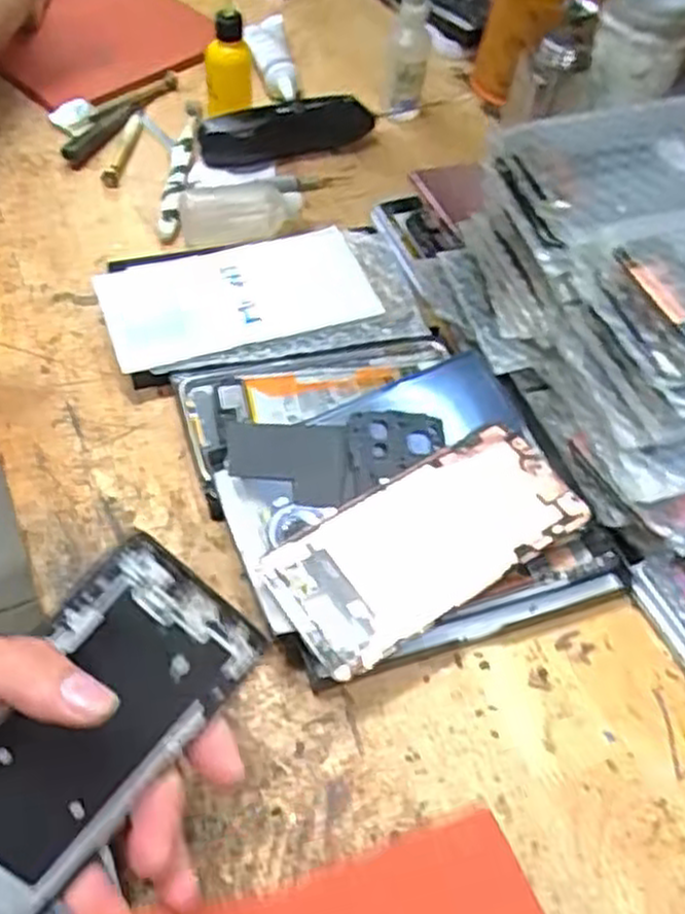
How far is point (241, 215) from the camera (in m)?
0.565
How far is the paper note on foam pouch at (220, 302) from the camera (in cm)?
51.1
